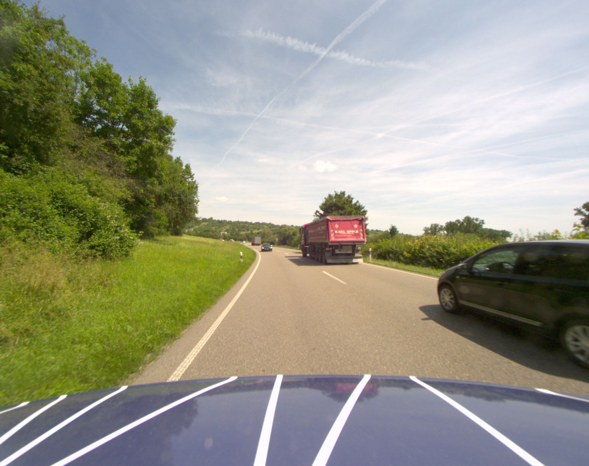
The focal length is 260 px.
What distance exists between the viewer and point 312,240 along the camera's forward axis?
80.6 ft

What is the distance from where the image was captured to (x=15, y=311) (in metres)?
4.09

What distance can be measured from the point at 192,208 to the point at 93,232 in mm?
18146

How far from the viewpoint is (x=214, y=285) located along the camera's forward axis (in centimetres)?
911

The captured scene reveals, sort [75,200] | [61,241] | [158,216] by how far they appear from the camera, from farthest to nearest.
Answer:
1. [158,216]
2. [75,200]
3. [61,241]

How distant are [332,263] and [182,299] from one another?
993 cm

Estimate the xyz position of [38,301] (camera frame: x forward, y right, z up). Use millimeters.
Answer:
(4570, -4834, -1296)

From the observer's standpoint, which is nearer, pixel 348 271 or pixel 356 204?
pixel 348 271

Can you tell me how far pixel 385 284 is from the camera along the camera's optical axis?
963 centimetres

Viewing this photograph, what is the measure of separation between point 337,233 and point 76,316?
39.6 ft

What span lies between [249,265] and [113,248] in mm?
8726

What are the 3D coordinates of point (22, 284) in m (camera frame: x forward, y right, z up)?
(4.52, -5.07, -0.95)

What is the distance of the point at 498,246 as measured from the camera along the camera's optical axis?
11431mm

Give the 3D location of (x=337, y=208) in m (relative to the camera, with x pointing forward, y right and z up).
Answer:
(34.17, 5.49, 3.13)

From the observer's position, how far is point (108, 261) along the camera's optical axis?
9.44 m

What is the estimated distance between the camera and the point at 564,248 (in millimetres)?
8185

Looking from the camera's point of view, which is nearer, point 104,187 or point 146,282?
point 146,282

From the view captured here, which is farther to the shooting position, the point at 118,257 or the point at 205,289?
the point at 118,257

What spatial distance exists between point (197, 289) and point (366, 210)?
101 ft

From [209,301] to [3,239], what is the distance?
4.81 meters

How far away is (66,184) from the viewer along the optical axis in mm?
10073

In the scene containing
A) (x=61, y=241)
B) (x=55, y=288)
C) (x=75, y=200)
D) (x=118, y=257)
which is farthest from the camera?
(x=118, y=257)

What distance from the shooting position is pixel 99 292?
6443 mm
